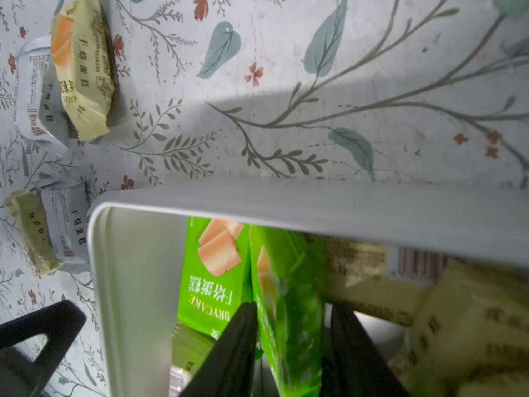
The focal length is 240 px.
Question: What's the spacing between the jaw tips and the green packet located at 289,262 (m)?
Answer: about 0.031 m

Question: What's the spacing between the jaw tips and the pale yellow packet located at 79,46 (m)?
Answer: about 0.198 m

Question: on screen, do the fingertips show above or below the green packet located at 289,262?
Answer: below

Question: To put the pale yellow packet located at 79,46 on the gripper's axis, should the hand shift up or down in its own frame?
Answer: up

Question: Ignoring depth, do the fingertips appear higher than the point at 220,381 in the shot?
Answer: yes

